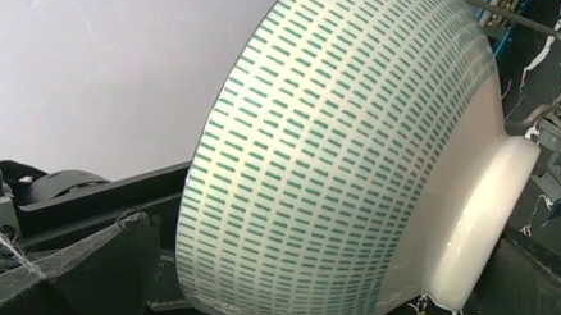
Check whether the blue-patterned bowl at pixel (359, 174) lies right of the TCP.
yes
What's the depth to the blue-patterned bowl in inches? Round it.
The blue-patterned bowl sits about 4 inches away.
